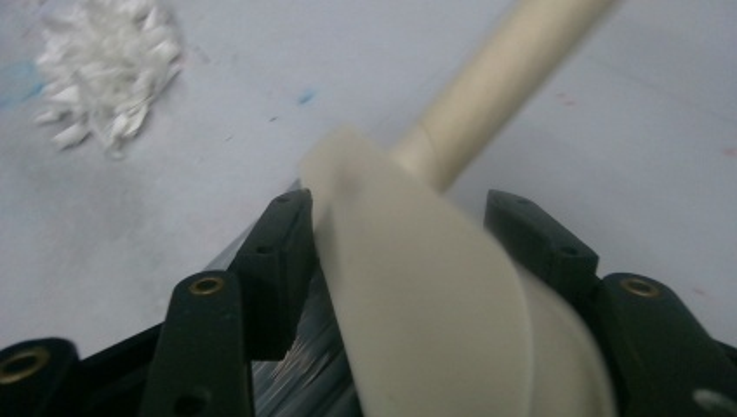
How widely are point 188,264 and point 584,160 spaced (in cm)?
19.3

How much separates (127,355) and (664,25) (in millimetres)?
282

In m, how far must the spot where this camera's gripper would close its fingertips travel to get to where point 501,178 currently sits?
0.088

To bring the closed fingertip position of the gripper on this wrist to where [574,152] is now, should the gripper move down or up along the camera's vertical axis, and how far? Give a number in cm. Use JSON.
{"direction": "up", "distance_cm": 3.3}

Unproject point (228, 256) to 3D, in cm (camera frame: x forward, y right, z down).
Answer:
(17.5, -6.4, 2.2)

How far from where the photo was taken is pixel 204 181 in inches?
7.79

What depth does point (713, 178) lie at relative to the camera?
167 mm

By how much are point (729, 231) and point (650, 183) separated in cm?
3.3

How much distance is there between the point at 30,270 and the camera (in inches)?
7.36

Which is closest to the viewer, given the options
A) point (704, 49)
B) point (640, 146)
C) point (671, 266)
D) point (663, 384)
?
point (663, 384)

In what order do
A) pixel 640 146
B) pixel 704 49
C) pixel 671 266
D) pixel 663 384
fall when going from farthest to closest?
pixel 704 49 → pixel 640 146 → pixel 671 266 → pixel 663 384

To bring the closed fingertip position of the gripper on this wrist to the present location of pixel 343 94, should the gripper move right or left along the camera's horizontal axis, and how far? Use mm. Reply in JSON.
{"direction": "left", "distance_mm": 23}

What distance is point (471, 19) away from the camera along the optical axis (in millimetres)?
228

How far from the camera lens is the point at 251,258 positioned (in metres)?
0.074

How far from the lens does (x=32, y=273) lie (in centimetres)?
18.6

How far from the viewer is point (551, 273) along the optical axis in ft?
0.246

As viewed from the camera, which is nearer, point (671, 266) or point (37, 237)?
point (671, 266)

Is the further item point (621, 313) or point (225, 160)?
point (225, 160)

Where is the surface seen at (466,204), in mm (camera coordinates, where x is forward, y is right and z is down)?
(175, 46, -2)

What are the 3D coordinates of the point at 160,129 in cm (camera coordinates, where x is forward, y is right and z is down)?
(21.7, -12.0, -4.6)

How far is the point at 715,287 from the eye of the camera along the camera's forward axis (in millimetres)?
147

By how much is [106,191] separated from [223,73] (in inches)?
3.75

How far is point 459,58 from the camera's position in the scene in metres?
0.215

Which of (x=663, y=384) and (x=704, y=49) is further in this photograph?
(x=704, y=49)

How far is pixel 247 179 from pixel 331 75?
7.9cm

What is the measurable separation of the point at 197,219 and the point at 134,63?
12.8 cm

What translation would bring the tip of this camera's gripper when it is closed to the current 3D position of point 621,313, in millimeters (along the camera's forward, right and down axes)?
(-49, 34, 11)
